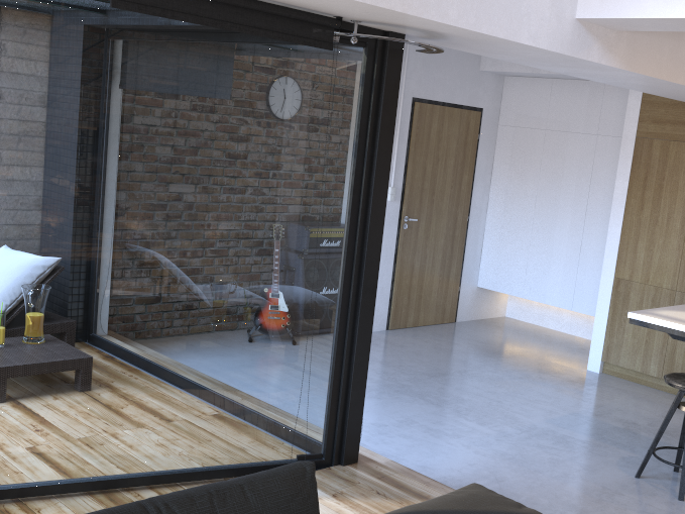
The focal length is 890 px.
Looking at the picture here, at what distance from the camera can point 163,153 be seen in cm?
373

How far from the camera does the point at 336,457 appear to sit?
4.30 metres

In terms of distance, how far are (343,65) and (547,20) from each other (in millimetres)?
928

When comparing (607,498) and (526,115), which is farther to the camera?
(526,115)

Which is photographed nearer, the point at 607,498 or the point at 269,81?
the point at 269,81

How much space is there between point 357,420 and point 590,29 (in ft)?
7.12

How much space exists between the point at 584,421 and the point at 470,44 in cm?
303

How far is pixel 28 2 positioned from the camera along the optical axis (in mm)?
3419

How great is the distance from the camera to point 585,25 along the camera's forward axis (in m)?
4.15

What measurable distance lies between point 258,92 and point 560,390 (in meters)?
3.96

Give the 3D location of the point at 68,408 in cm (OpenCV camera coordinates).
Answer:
(-112, 62, 374)

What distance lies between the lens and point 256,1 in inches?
135

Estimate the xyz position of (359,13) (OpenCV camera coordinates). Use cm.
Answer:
(7, -95, 353)

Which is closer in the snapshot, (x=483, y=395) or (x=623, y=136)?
(x=483, y=395)

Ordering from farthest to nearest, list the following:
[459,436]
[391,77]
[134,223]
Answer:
1. [459,436]
2. [391,77]
3. [134,223]

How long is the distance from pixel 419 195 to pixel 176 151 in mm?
4673

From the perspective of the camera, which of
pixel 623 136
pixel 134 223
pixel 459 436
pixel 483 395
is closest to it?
pixel 134 223

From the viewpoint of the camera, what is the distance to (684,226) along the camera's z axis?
22.5 ft

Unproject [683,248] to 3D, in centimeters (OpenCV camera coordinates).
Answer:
(267, -6, 685)

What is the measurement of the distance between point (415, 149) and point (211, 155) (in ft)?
14.6

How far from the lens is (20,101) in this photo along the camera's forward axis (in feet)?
11.4

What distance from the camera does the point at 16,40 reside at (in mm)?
3424

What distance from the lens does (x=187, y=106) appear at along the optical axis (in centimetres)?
374
